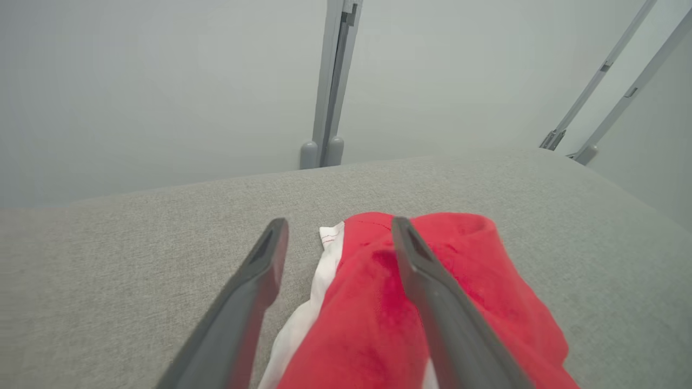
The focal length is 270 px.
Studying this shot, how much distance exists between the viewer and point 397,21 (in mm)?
508

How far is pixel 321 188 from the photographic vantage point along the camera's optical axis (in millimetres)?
287

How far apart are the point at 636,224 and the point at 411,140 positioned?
50.6 cm

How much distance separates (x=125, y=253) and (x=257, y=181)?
13.3cm

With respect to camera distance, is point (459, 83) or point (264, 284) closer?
point (264, 284)

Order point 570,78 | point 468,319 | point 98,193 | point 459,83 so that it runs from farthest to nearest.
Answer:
point 570,78, point 459,83, point 98,193, point 468,319

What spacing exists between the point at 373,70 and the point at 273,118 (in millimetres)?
234

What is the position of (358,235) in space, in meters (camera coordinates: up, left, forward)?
(-0.022, -0.008, 0.195)

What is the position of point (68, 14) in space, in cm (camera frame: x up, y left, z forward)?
(24.4, 35.4, 30.7)

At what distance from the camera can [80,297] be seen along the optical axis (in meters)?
0.155

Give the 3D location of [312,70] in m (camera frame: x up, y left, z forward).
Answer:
(0.256, 0.065, 0.498)

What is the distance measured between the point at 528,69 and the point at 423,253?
91.2cm

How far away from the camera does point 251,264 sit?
8.1 centimetres

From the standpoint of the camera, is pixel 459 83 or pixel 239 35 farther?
pixel 459 83

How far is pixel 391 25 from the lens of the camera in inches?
20.03

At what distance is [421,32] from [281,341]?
62.2 centimetres

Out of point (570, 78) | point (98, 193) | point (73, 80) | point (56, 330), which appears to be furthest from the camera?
point (570, 78)

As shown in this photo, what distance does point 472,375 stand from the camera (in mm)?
54

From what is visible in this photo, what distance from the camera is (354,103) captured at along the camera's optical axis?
0.597 m

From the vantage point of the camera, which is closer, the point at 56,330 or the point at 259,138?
the point at 56,330

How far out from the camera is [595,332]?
19.4 cm

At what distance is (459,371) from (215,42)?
0.505m

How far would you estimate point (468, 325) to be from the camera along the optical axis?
6.2cm
